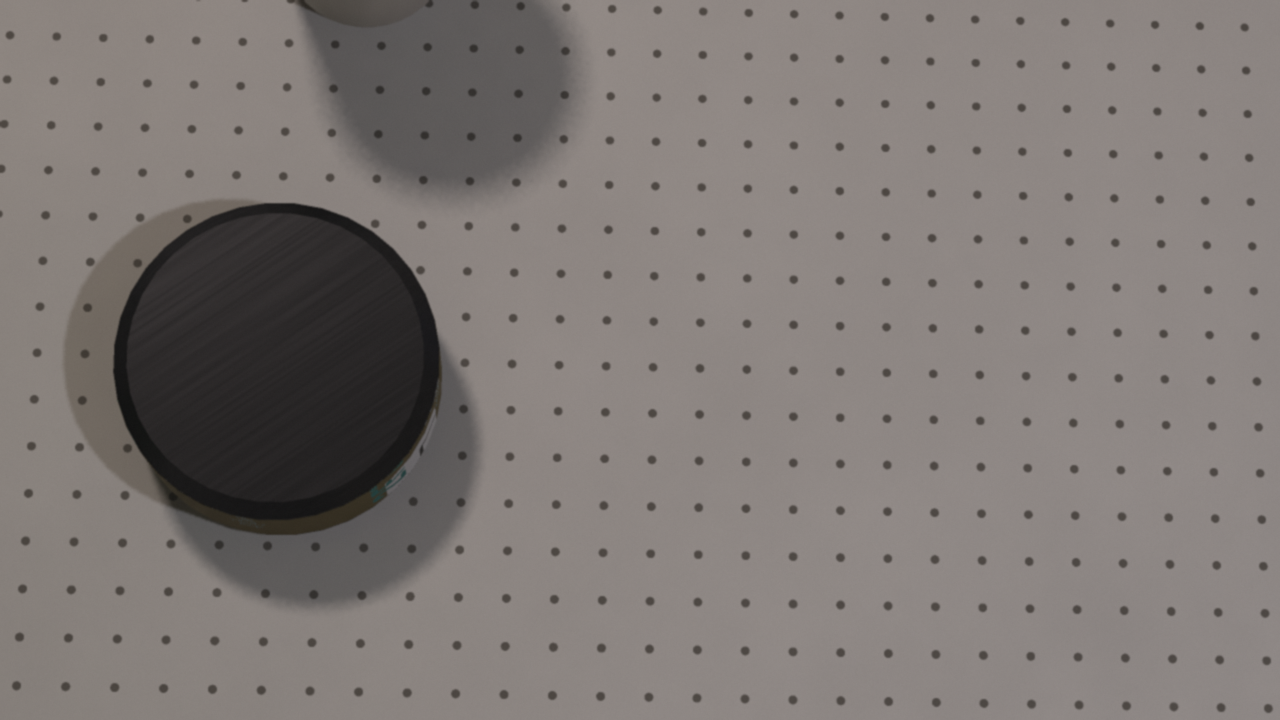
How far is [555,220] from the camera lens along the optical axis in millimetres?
760

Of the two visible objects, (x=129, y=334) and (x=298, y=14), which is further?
(x=298, y=14)

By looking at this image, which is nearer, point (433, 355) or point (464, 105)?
point (433, 355)

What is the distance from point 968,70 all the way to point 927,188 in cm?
3.7

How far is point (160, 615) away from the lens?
73.1 centimetres

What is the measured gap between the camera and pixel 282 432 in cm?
70.8

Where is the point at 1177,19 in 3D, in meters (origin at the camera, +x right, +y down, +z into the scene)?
(0.153, -0.097, 0.781)

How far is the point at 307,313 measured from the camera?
0.715m

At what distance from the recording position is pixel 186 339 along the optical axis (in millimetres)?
712

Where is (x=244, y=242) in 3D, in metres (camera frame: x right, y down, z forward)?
(-0.104, -0.031, 0.718)

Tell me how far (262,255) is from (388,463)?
0.211ft

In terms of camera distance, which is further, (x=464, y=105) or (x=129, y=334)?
(x=464, y=105)

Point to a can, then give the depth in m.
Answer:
[279,368], 0.712 m

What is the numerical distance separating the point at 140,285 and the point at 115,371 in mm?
24

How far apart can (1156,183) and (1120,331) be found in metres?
0.044

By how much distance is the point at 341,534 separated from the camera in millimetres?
738

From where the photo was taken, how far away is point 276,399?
2.329 feet

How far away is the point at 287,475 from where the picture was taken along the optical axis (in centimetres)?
70.6
